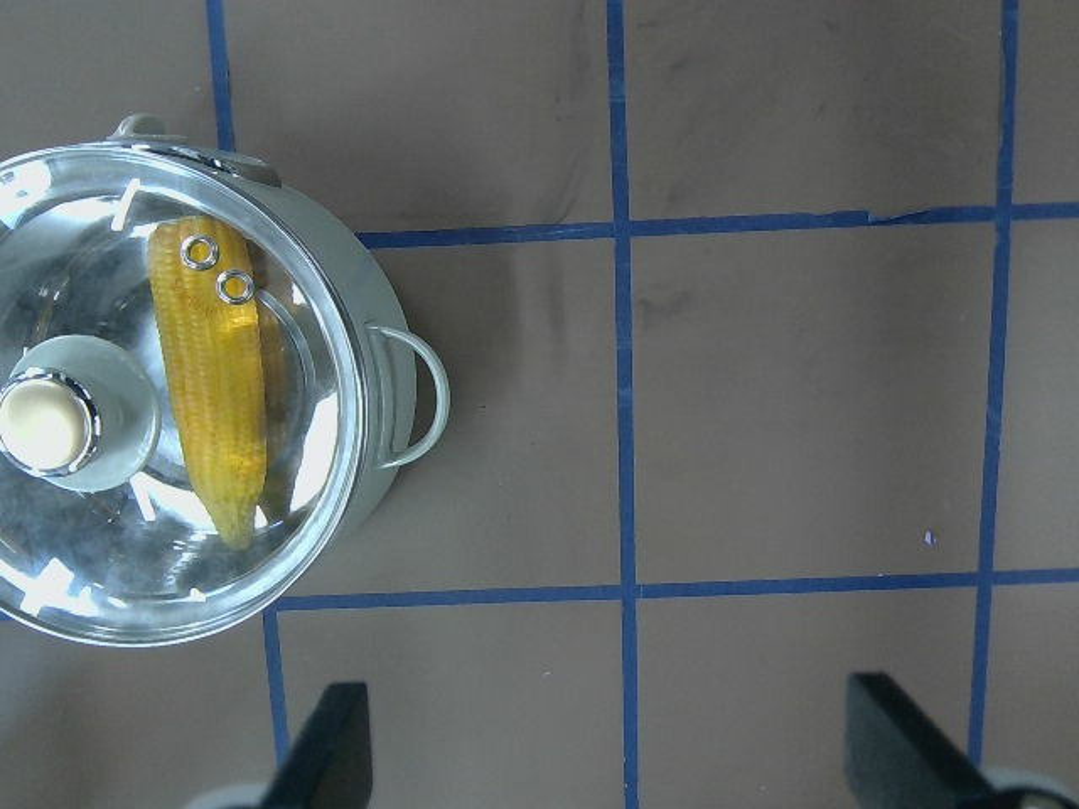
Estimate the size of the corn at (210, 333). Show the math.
Physical size ≈ 17.7 cm
Endpoints: (191, 218), (246, 547)
Apparent size = √((246 - 191)² + (547 - 218)²) = 334 px
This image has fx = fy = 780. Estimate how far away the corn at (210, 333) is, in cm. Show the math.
Depth = focal length · physical size / apparent size = 780 · 17.7 / 334 = 41.3 cm
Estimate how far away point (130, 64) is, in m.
0.475
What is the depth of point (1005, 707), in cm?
53.4
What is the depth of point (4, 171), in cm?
35.8
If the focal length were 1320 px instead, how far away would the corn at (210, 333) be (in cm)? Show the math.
Depth = focal length · physical size / apparent size = 1320 · 17.7 / 334 = 70.0 cm
